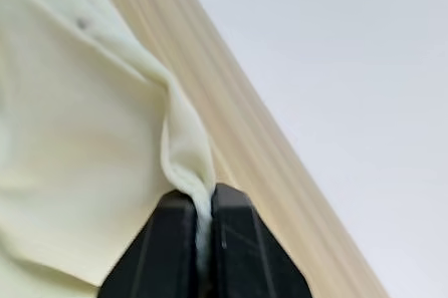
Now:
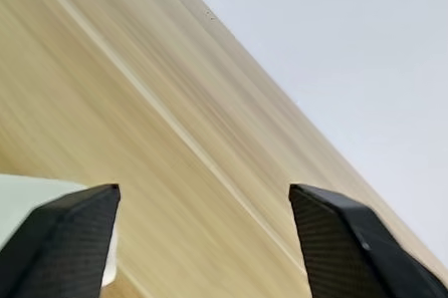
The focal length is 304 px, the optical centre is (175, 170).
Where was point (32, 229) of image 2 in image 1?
on the gripper
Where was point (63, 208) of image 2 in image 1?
on the gripper
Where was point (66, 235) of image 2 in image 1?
on the gripper
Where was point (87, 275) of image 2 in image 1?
on the gripper
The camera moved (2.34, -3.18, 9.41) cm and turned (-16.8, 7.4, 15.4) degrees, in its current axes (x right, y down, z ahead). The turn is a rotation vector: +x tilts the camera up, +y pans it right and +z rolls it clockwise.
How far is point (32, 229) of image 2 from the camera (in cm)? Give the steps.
Same point in image 1: it moves with the camera, so can't triangulate
Depth by eye ≈ 6.4 cm
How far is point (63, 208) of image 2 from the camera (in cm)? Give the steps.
Same point in image 1: it moves with the camera, so can't triangulate
Depth by eye ≈ 7.0 cm
